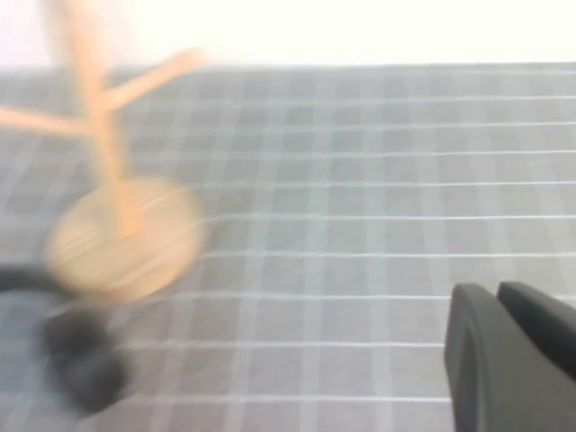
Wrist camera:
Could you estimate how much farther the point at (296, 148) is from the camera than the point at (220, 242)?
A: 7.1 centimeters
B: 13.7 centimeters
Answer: A
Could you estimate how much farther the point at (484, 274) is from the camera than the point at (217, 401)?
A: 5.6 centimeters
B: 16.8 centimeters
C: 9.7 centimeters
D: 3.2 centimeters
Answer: A
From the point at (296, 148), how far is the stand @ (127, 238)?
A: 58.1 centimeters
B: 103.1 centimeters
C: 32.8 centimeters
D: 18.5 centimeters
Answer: D
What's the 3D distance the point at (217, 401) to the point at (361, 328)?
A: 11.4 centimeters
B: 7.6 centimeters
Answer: A
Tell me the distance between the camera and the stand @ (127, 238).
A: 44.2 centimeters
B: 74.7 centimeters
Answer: A
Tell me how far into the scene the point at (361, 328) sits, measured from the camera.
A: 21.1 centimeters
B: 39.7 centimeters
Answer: B
